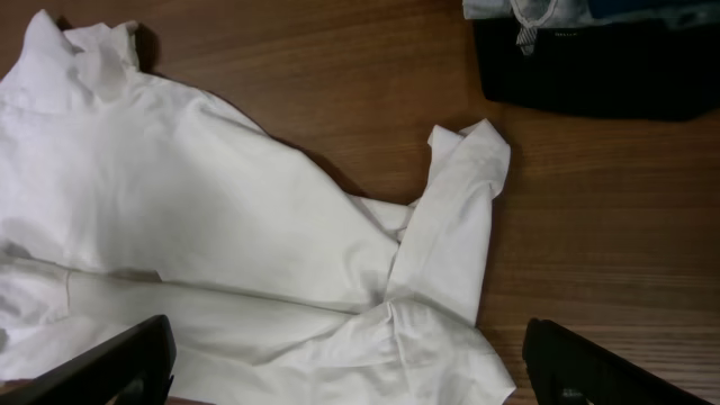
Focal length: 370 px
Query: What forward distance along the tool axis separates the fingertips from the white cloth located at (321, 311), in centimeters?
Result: 18.4 centimeters or so.
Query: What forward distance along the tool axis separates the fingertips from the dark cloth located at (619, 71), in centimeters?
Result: 20.8 centimeters or so.
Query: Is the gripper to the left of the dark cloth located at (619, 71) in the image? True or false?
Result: True
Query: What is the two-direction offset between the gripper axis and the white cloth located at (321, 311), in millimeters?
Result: Shift 33 millimeters left and 154 millimeters down.
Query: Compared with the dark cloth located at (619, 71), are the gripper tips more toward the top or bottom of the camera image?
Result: The gripper tips are closer to the bottom edge than the dark cloth located at (619, 71).
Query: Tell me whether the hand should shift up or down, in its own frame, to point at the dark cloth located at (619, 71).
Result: It's up in the gripper's frame.
